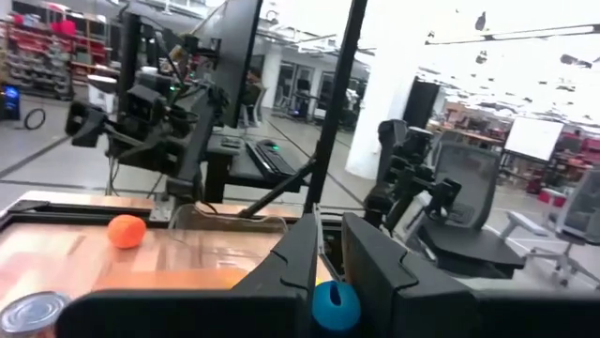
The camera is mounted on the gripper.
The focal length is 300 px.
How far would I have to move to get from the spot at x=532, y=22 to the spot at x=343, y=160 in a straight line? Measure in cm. ~336.4 cm.
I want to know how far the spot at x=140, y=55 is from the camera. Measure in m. ~1.036 m.
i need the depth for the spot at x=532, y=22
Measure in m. ~4.248 m.
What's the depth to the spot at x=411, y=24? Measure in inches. ~163.7 in.
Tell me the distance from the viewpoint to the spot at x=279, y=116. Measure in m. ~5.364 m.
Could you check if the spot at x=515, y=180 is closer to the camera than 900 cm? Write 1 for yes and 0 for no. 1
